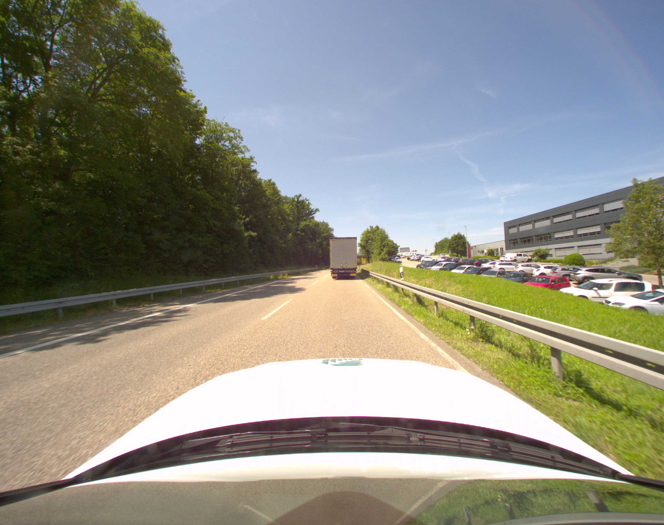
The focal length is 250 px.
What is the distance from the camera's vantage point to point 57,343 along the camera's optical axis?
549 cm

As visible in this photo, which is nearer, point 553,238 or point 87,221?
point 87,221

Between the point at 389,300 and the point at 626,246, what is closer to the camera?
the point at 389,300

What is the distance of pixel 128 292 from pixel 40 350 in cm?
761

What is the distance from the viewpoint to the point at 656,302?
1183cm

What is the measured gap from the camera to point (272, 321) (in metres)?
6.88

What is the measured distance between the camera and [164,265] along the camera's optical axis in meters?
19.6

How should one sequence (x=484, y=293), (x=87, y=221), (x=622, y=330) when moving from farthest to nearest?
1. (x=87, y=221)
2. (x=484, y=293)
3. (x=622, y=330)

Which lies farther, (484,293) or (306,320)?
(484,293)

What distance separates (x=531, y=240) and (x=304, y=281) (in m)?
72.4

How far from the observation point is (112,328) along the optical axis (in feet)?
21.9

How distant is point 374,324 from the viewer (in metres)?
6.34

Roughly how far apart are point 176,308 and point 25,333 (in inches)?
142

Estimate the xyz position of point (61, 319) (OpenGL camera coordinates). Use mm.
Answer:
(-9203, -1911, -8900)

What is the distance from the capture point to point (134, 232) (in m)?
19.2

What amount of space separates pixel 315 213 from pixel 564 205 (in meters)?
54.3

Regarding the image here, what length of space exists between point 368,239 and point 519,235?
128 feet

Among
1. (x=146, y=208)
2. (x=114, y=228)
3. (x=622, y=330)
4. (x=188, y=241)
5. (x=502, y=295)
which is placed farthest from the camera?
(x=188, y=241)

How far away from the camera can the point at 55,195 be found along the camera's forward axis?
11633mm

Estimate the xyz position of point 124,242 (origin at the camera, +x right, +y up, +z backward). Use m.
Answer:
(-12.54, 1.21, -15.72)

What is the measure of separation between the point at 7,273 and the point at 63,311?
2386 mm

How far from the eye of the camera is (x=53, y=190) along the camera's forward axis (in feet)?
36.5

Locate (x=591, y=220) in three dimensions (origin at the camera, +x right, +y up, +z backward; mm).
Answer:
(47202, 7566, -44687)
